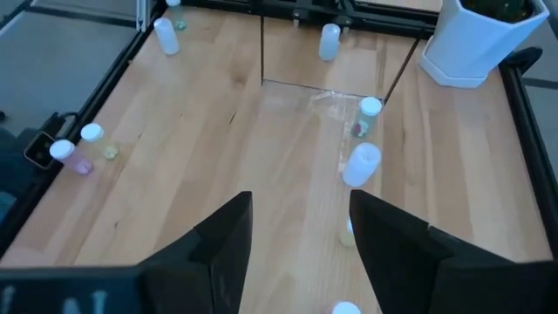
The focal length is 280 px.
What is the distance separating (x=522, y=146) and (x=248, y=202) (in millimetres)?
554

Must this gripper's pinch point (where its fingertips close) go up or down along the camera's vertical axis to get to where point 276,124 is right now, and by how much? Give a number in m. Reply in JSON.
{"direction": "up", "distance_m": 0.064}

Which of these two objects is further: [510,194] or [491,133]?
[491,133]

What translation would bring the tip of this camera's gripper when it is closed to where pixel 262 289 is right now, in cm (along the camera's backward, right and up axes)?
(-20.2, -2.8, -13.0)

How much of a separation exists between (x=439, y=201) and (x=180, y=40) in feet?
1.856

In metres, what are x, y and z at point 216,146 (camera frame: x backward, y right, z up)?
(-0.456, -0.100, 0.013)

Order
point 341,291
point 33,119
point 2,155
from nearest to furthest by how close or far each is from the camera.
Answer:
point 341,291
point 2,155
point 33,119

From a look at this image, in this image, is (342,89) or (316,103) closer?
(316,103)

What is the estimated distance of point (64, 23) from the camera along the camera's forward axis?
193.9cm

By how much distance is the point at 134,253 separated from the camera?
0.369 metres

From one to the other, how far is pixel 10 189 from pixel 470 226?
66.5 centimetres

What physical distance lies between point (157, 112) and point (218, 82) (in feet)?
0.401

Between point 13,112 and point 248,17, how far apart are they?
1.636 m

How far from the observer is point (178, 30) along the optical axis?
60.3 centimetres

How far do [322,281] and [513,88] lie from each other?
0.504m

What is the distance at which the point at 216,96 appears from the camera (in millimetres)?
509

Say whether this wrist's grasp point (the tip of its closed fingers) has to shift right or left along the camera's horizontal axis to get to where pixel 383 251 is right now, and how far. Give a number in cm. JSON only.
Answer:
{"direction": "right", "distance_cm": 2.1}

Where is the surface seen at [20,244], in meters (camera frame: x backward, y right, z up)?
(-0.374, -0.346, -0.121)

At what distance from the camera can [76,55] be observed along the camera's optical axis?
1775 mm

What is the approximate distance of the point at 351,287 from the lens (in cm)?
31.3

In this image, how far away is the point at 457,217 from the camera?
402 millimetres

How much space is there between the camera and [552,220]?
389 mm

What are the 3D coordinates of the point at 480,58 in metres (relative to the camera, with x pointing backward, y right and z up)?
(-0.461, 0.333, 0.157)

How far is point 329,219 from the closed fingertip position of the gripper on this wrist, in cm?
25.7

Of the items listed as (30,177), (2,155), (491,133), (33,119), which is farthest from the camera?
(33,119)

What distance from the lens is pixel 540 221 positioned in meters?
0.399
